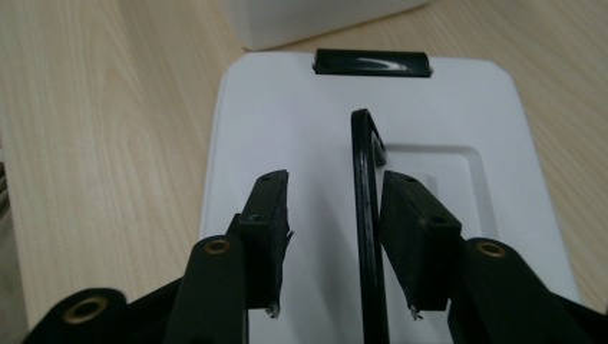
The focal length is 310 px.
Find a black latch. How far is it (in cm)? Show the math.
Location: (372, 60)
Edge pixels: (314, 61), (429, 65)
Size in the image = √((429 - 314)² + (65 - 61)²) = 115 px
Physical size ≈ 6.7 cm
Depth = focal length · physical size / size in the image = 310 · 6.7 / 115 = 18.1 cm
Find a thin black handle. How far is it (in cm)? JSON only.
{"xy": [366, 164], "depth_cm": 9.7}
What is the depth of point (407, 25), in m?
0.234
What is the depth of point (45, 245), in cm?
16.6
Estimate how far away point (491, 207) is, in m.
0.155
